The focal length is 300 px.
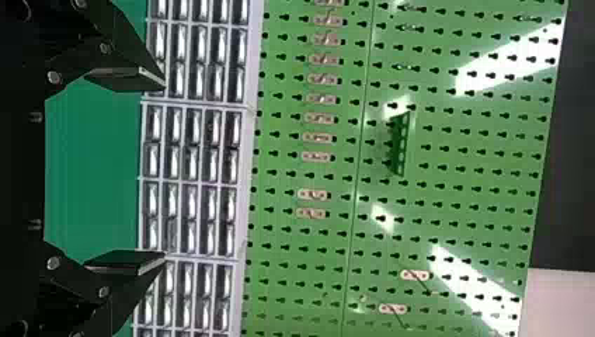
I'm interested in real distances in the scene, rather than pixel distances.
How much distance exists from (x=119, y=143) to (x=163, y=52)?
0.210 m

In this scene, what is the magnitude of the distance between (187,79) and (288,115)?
0.265m

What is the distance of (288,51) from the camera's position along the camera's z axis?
0.777 m

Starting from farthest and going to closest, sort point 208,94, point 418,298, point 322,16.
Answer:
point 418,298 → point 322,16 → point 208,94

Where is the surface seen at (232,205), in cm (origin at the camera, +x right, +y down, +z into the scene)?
(-14.3, 7.4, 65.0)

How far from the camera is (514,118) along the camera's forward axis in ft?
2.588

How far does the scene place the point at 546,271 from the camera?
3.101 feet

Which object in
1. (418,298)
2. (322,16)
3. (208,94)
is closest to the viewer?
(208,94)

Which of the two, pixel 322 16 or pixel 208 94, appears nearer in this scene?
pixel 208 94

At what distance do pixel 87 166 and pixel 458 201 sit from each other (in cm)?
83.6

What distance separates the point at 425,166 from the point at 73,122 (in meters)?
0.768

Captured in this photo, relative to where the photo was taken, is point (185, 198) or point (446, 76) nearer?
point (185, 198)

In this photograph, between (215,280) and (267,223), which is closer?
(215,280)

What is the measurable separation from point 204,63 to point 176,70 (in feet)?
0.201

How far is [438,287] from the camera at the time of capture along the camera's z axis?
82.2 cm

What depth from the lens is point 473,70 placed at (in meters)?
0.781

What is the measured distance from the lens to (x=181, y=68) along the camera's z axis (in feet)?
2.061

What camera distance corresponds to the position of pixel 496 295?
82.4 cm

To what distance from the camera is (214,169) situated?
643 millimetres

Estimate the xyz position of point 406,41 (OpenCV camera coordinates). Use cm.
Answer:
(27.6, -33.4, 77.5)

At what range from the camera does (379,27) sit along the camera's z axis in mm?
785

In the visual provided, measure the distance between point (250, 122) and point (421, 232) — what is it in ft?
1.748

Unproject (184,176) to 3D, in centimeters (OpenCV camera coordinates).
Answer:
(-24.4, 1.0, 64.6)
